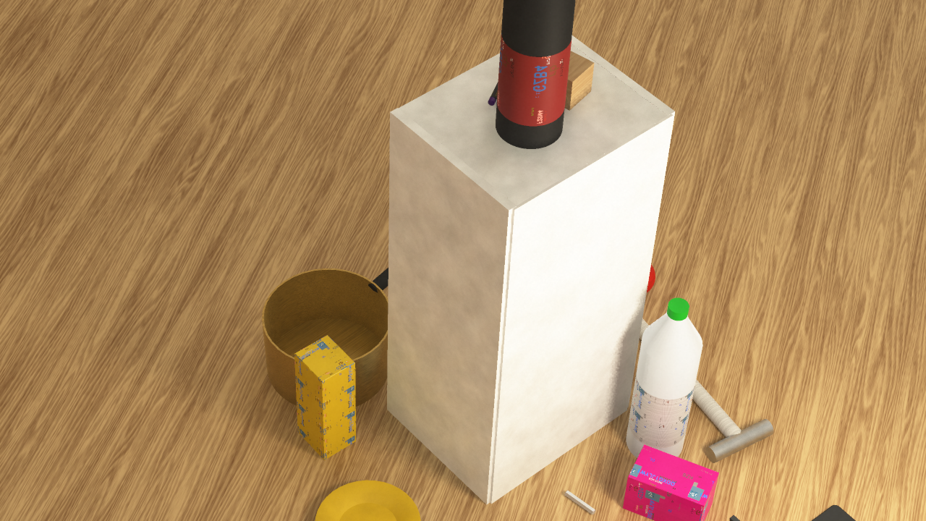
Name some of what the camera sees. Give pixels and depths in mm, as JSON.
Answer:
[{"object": "box", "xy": [325, 396], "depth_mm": 2734}, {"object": "bottle", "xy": [665, 382], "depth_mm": 2717}]

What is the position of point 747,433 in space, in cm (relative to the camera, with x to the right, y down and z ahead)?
(43.5, 26.3, 287.0)

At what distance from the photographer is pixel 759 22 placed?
3.59 meters

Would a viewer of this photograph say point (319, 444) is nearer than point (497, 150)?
No

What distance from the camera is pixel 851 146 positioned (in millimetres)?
3362

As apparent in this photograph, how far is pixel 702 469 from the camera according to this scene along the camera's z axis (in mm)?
2753

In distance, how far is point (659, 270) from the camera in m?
3.14

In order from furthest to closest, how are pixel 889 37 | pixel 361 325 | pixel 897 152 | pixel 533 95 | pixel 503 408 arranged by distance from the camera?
pixel 889 37, pixel 897 152, pixel 361 325, pixel 503 408, pixel 533 95

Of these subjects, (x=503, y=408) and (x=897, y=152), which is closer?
(x=503, y=408)

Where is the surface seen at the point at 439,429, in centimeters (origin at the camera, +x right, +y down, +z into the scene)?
(-3.5, 25.1, 279.8)

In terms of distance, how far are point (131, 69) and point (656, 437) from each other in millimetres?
1254

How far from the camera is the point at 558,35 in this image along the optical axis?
2.30m

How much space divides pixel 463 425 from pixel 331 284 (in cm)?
38.1

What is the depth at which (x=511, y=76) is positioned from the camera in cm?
234.8

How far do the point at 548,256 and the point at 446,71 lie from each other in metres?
1.06

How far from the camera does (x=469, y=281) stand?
8.235ft

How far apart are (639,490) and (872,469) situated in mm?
383

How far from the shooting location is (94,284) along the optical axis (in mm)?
3068
